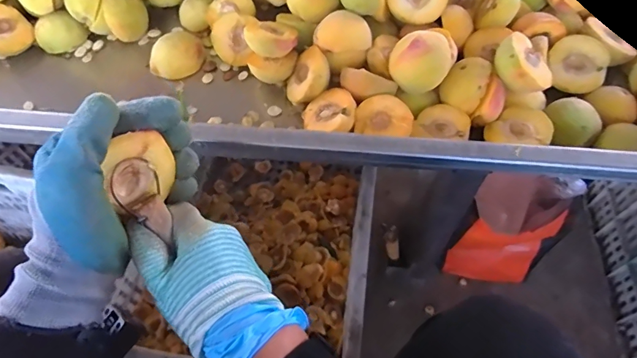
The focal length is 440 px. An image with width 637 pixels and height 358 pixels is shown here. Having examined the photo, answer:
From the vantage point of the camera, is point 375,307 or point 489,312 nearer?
point 489,312

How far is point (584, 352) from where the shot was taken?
0.70m

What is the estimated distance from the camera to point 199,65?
1.706 feet

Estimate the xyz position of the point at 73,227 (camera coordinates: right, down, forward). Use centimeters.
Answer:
(-15.3, 3.0, 27.2)

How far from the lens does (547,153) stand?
0.39 meters

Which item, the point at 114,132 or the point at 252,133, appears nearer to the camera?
the point at 114,132

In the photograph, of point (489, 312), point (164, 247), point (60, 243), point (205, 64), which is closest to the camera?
point (60, 243)

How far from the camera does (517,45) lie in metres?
0.42

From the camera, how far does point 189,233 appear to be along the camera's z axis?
0.31 meters

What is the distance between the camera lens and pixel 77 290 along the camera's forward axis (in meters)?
0.28

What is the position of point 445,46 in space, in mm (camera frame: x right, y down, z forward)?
(123, -128, 423)

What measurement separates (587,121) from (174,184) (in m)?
0.39

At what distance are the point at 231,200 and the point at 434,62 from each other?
55.3cm

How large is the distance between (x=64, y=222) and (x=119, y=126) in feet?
0.23

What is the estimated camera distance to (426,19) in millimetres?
473

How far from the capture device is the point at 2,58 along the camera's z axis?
53.9 centimetres

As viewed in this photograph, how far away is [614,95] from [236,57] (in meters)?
0.41

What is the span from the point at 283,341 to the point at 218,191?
62.0cm

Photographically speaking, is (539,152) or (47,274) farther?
(539,152)

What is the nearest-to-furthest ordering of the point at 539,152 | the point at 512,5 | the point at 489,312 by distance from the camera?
the point at 489,312
the point at 539,152
the point at 512,5

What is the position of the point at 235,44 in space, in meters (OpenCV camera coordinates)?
(-0.096, -0.155, 0.502)

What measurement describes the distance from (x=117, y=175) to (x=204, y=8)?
0.32 m

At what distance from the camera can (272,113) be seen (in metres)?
0.48
